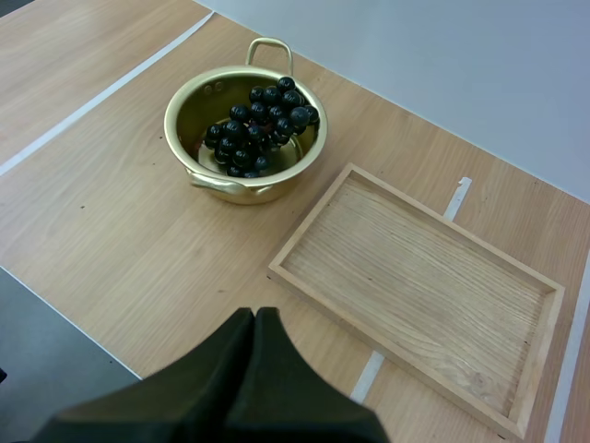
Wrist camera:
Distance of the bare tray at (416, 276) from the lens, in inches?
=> 14.6in
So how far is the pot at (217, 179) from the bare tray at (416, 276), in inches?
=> 8.8in
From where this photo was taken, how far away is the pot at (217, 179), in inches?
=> 11.8in
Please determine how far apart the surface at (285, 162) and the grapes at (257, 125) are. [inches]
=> 2.1in
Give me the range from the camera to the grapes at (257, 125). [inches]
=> 15.2in
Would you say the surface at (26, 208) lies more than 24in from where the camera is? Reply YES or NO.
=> NO
